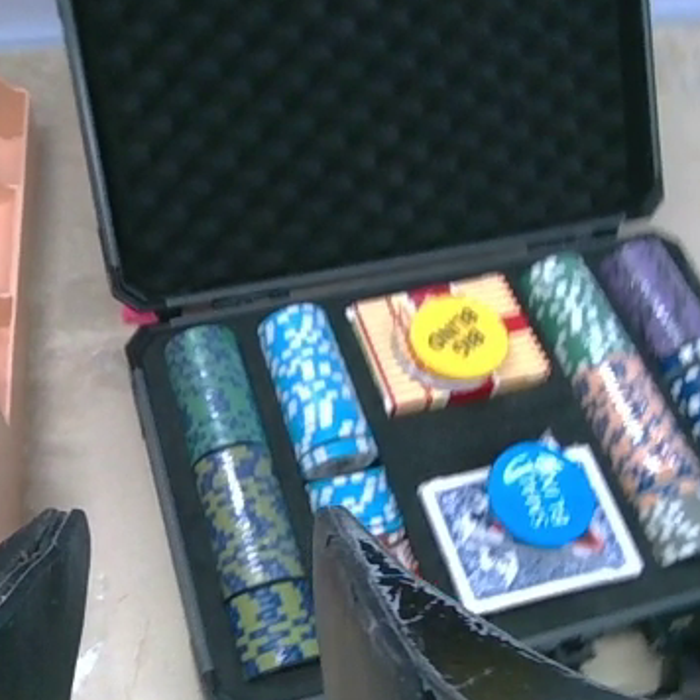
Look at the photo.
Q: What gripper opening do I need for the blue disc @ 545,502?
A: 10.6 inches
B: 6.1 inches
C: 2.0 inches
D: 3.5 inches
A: C
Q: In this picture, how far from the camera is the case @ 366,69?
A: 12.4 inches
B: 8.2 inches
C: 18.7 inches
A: C
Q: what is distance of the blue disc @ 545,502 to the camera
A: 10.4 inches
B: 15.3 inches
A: B
